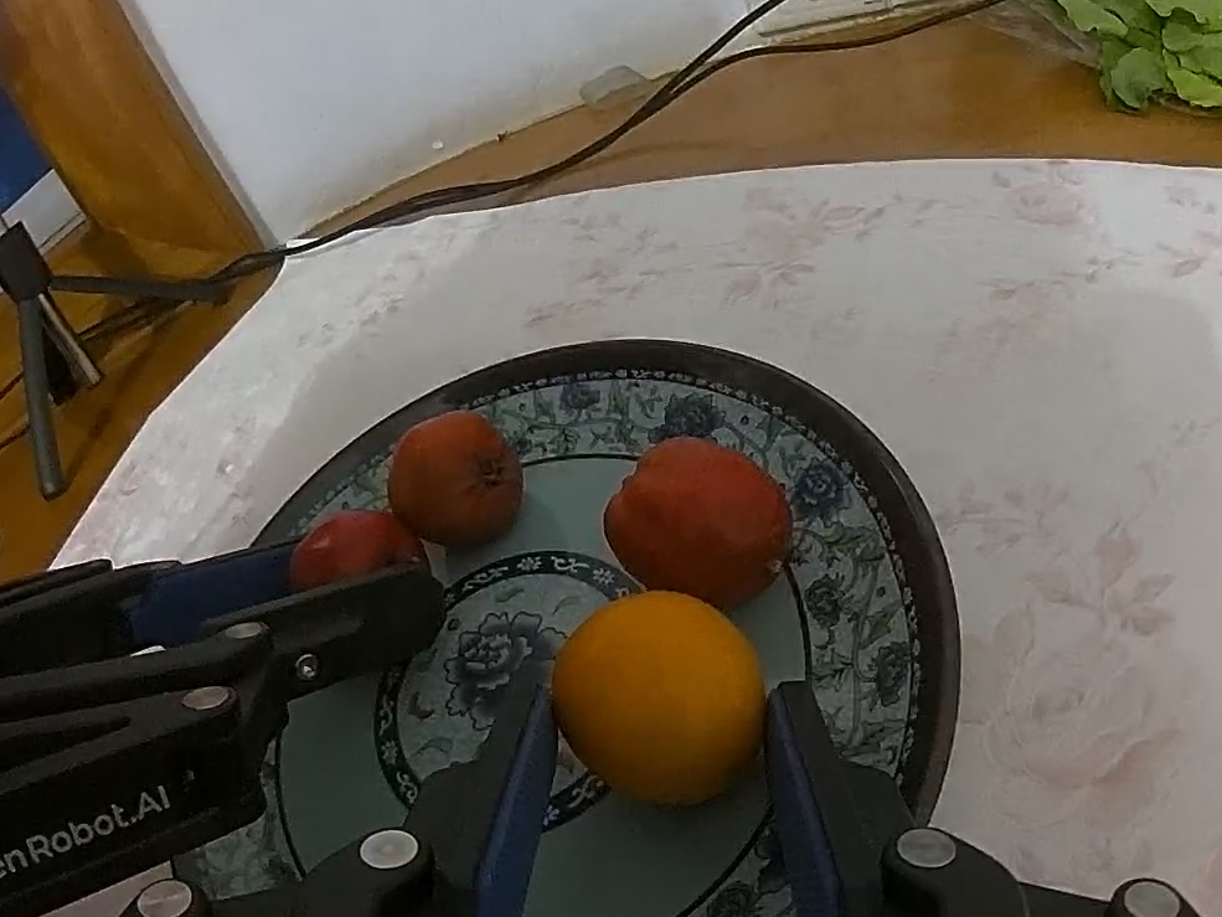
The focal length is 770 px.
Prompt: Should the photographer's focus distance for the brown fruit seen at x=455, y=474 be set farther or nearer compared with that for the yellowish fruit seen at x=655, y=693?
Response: farther

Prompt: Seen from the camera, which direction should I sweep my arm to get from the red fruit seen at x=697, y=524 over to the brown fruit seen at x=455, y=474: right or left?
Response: left

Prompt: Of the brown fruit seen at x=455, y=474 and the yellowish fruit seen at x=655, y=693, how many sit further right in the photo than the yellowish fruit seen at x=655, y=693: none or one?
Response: none

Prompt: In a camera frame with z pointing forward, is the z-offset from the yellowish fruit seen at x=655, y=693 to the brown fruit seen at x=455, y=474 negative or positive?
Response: positive

